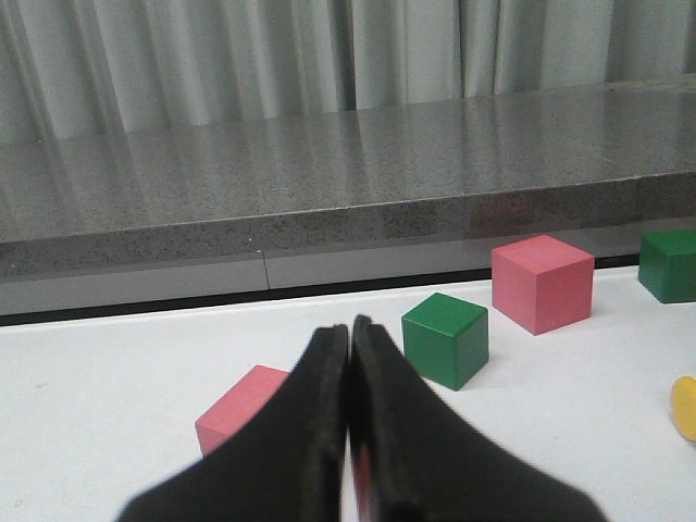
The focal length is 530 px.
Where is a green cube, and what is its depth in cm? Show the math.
Location: (446, 328)
Edges: (443, 294), (447, 386)
Span in the image = √((447 − 443)² + (386 − 294)²) = 92 px
Physical span ≈ 7.2 cm
Distance = focal length × physical span ÷ span in the image = 530 × 7.2 ÷ 92 = 41.5 cm
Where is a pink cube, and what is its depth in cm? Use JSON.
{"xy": [542, 274], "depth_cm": 44.1}
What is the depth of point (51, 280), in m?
0.57
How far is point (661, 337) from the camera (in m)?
0.44
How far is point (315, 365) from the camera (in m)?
0.10
